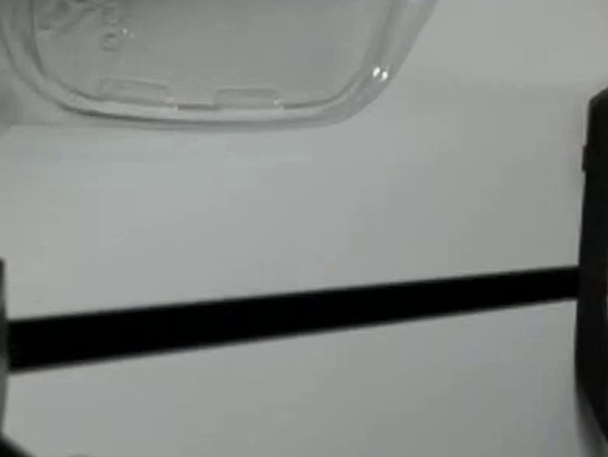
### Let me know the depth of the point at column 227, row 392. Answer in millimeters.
approximately 420 mm

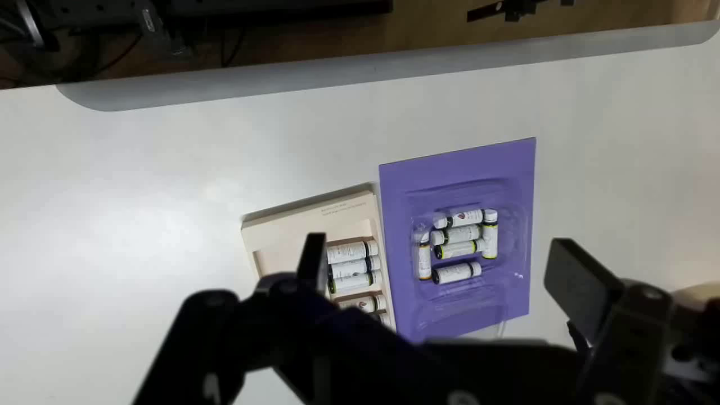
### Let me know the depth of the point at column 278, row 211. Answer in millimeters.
approximately 555 mm

